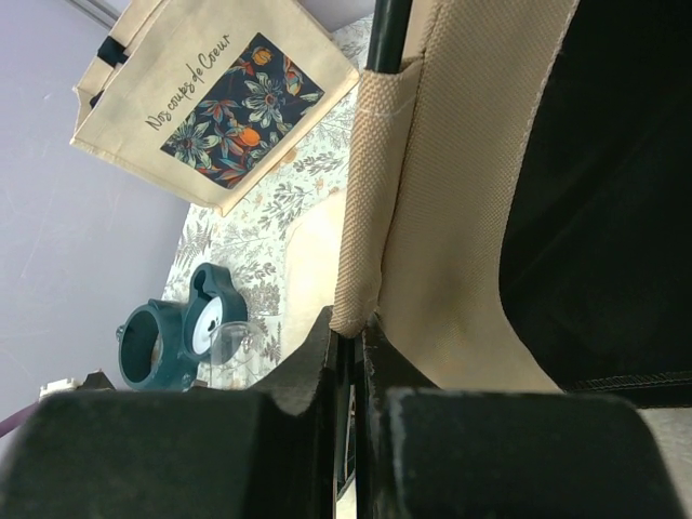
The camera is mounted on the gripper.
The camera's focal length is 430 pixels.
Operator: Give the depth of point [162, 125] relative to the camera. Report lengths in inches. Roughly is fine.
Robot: roughly 24 in
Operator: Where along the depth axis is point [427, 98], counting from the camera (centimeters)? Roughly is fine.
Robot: roughly 9 cm
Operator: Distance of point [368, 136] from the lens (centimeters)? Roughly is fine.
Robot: roughly 8 cm
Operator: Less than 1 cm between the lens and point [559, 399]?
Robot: no
